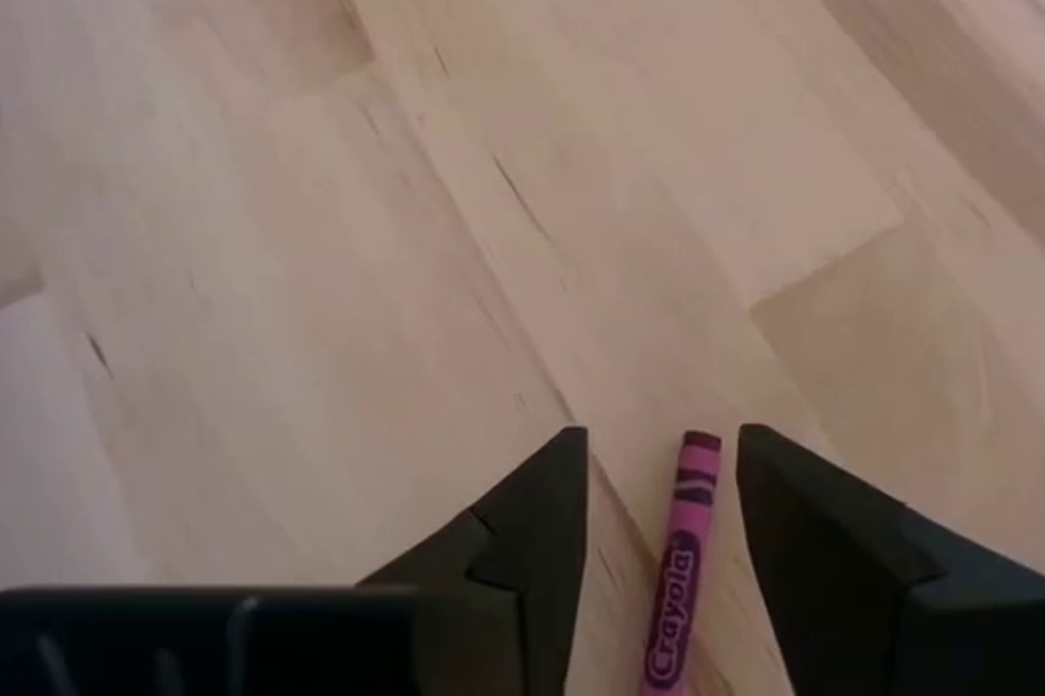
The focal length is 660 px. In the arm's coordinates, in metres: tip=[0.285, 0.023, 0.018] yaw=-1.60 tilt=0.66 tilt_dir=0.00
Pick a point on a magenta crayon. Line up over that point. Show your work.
Magenta crayon: pixel (682, 555)
Going straight down, the gripper lands at: (661, 466)
Gap right in the picture ≈ 0.004 m
Gap up in the picture ≈ -0.018 m
Picture right, in the arm's axes = (cos(yaw), sin(yaw)) = (cos(-1.60), sin(-1.60)) = (-0.029, -1.000)
Picture up, in the arm's axes = (-sin(yaw), cos(yaw)) = (1.000, -0.029)
Move = gap right * picture right + gap up * picture up = 0.004 * (-0.029, -1.000) + (-0.018) * (1.000, -0.029) = (-0.018, -0.003) m
Target = tip + move = (0.285, 0.023) + (-0.018, -0.003) = (0.267, 0.020) m
Distance to move = sqrt((-0.018)^2 + (-0.003)^2) = 0.018 m
Lined up before moving (within 0.02 m)? 0.018 < 0.02, so yes
